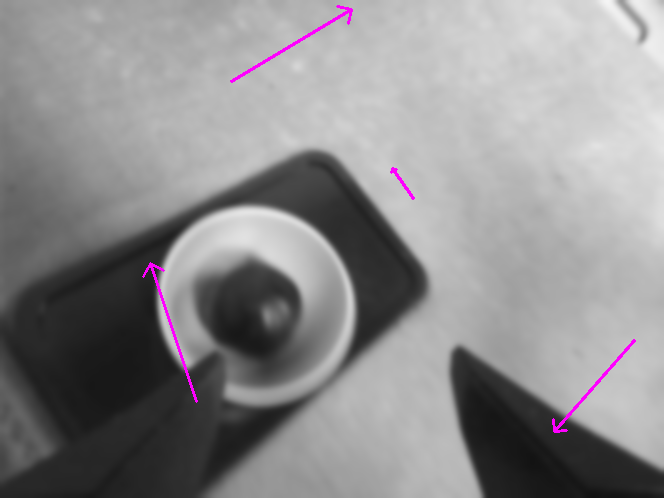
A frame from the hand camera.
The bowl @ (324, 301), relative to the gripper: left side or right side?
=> Left
